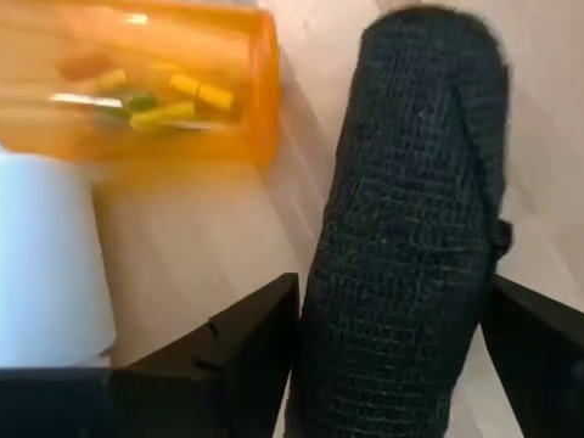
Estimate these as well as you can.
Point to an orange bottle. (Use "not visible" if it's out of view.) [117, 79]
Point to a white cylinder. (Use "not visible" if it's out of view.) [24, 263]
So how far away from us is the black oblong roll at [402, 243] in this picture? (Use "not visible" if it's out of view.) 3.2 inches
